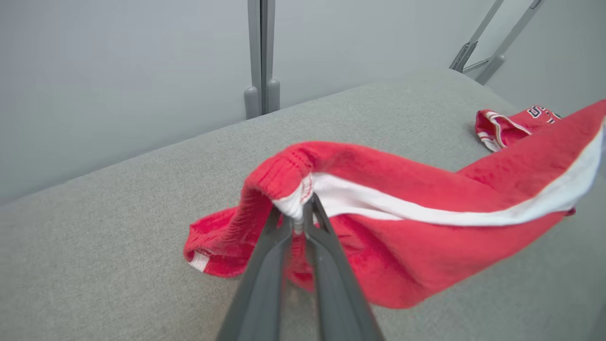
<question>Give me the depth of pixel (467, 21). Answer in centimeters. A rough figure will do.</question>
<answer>About 88 centimeters</answer>
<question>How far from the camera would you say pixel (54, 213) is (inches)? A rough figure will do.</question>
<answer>About 10 inches</answer>
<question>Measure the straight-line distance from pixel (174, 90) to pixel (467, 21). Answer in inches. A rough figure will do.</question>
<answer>About 43 inches</answer>
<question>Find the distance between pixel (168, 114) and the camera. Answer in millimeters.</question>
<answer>About 535 millimeters</answer>
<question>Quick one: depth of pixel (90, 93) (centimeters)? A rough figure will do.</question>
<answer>About 42 centimeters</answer>
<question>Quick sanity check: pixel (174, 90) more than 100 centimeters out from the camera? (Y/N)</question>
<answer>N</answer>
